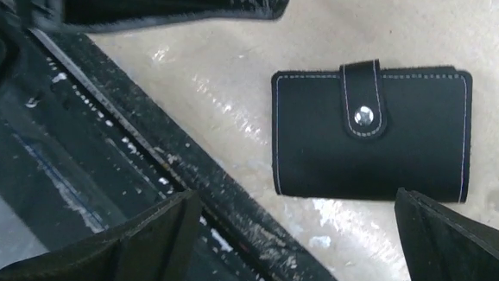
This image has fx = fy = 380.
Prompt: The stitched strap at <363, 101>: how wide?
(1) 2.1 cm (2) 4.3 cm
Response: 1

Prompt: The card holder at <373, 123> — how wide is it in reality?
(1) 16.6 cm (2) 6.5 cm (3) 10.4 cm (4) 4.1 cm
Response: 3

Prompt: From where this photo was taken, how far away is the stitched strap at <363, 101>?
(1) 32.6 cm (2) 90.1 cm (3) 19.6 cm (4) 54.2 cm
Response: 3

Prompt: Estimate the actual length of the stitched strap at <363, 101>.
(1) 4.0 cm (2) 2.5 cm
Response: 1

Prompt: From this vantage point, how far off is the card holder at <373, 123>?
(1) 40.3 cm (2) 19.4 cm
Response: 2

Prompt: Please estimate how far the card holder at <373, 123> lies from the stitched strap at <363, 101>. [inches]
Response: 0.5 in.

